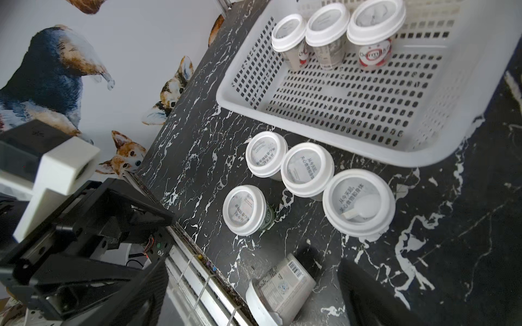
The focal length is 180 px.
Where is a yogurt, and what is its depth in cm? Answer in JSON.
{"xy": [307, 165], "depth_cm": 24.6}
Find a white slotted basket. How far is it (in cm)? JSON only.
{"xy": [397, 113], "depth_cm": 27.6}
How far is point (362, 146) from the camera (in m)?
0.193
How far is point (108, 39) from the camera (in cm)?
54.9
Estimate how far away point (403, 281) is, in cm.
21.7
